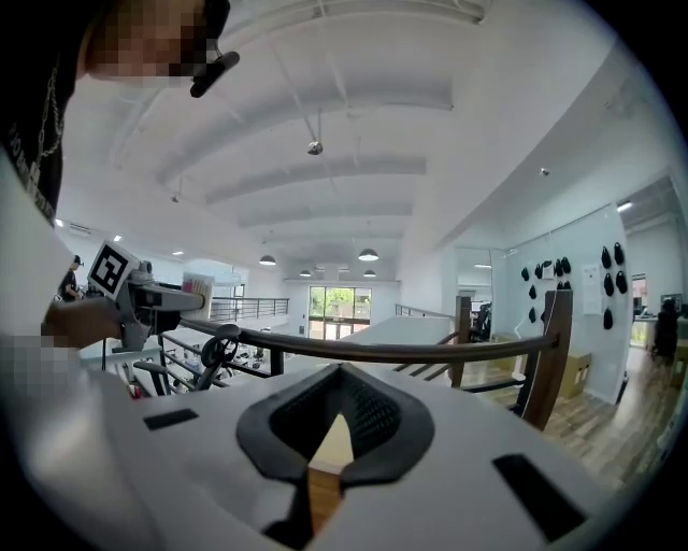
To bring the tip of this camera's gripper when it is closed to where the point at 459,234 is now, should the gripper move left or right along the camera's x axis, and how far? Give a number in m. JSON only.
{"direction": "right", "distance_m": 1.632}

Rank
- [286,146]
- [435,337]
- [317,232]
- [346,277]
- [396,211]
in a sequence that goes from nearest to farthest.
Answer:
[435,337], [286,146], [396,211], [317,232], [346,277]

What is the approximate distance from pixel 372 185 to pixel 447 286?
8.597 ft

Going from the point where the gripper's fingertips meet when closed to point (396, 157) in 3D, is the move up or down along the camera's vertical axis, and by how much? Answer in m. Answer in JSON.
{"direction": "up", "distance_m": 2.277}

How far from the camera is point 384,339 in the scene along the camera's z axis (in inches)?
78.80

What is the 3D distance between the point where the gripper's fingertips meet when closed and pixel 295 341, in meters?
0.698

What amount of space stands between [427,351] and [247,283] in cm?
553.1

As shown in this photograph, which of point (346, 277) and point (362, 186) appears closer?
point (362, 186)

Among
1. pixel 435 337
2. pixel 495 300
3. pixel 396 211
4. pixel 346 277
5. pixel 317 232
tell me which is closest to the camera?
pixel 435 337

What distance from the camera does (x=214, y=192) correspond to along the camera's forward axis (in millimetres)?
3178

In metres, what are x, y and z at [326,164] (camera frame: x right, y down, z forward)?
(-0.318, -2.125, 2.568)

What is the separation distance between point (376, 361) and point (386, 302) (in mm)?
5420

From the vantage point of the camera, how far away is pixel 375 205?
3957 mm

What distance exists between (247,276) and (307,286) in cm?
210.1

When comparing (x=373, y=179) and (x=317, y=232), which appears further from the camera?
(x=317, y=232)

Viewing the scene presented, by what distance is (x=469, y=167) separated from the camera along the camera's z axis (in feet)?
4.104

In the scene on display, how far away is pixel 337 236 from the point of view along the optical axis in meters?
5.130

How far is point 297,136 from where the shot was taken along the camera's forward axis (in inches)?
79.64

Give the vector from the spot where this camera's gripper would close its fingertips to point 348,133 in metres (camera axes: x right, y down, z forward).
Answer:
(0.086, -2.334, 1.903)

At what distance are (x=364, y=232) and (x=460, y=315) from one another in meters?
4.000

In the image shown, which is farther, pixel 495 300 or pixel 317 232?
pixel 317 232

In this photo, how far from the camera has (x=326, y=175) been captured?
2875 mm

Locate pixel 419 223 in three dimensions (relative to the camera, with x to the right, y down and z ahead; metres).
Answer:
(1.690, -1.286, 3.306)

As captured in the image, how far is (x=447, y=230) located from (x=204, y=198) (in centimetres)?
560.2

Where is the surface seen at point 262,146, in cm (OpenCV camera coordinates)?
(-139.3, -231.3, 215.5)

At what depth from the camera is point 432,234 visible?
2592 mm

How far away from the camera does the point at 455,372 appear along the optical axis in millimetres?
1705
